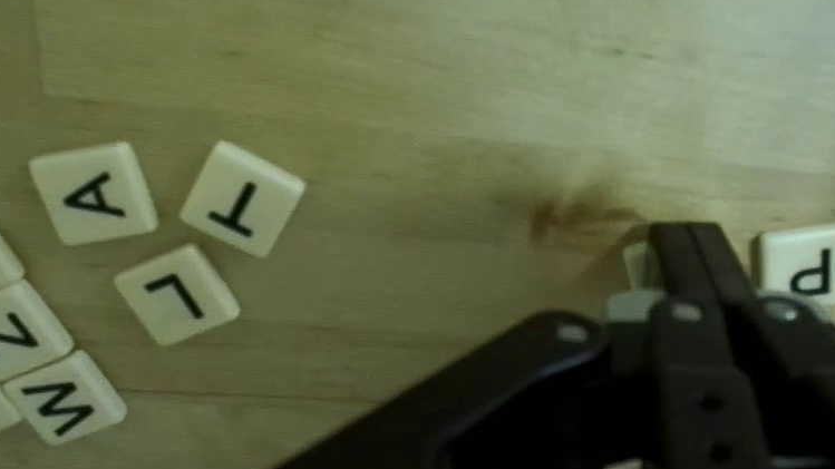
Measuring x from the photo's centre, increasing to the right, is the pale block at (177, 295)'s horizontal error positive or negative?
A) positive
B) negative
B
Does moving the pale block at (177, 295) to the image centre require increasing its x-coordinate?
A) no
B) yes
B
